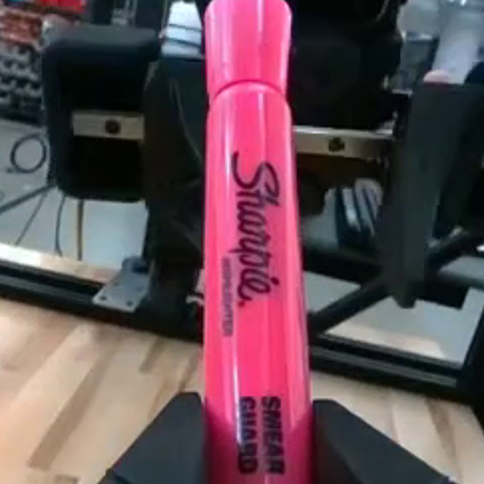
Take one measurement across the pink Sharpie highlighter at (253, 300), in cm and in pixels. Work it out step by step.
Physical size ≈ 1.5 cm
Endpoints: (206, 301), (304, 300)
Apparent size = √((304 - 206)² + (301 - 300)²) = 98 px
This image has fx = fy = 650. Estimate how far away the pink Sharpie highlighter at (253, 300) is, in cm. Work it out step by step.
Distance = focal length × physical size / apparent size = 650 × 1.5 / 98 = 9.9 cm
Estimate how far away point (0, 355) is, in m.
0.63
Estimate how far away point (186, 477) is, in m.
0.08
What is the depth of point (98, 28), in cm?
21.1
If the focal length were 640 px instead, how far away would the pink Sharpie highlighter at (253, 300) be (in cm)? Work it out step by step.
Distance = focal length × physical size / apparent size = 640 × 1.5 / 98 = 9.8 cm
